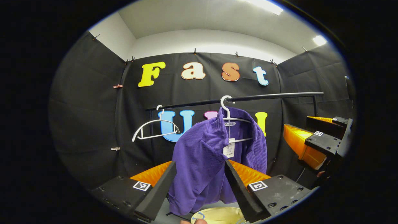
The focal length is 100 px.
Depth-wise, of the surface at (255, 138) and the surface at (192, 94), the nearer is the surface at (255, 138).
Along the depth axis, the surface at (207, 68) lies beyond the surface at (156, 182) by 34.0 inches.
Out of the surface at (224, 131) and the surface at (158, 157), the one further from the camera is the surface at (158, 157).
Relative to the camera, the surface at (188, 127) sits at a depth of 34.5 inches.
